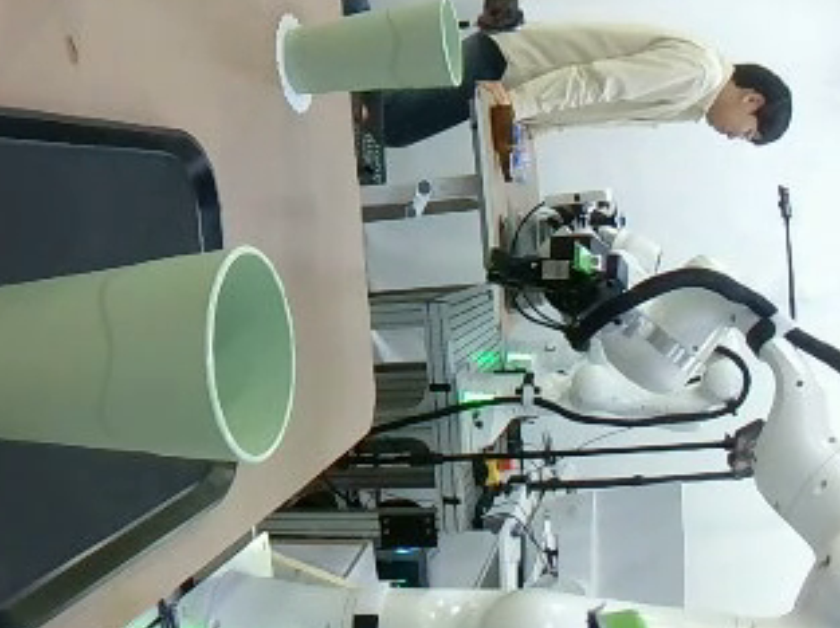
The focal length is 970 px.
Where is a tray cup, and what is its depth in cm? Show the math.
Pixel: (111, 360)
Endpoints: (91, 272), (118, 449)
Span in the image = sqrt((118 - 91)^2 + (449 - 272)^2) = 179 px
True span ≈ 7.3 cm
Distance = focal length * true span / span in the image = 970 * 7.3 / 179 = 39.6 cm
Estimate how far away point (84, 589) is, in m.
0.53
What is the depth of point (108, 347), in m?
0.36
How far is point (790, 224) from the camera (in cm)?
316.8
